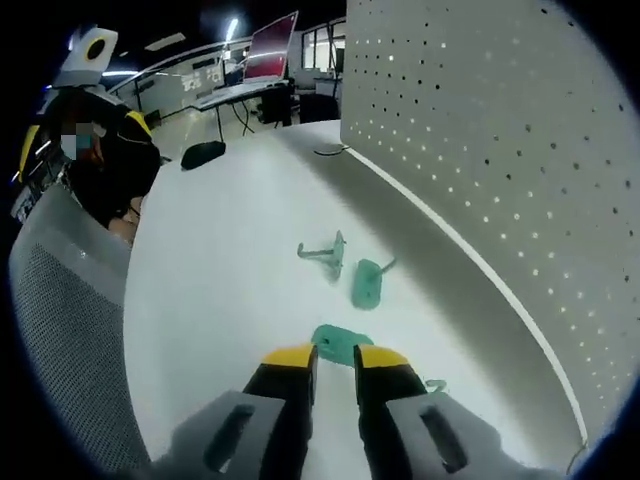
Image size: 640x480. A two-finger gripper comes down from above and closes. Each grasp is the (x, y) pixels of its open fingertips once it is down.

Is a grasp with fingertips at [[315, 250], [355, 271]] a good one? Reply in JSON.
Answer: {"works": true}

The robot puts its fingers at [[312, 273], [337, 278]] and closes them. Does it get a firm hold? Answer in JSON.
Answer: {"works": false, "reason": "misses"}

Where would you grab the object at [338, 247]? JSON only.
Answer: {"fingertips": [[321, 252], [354, 254]]}

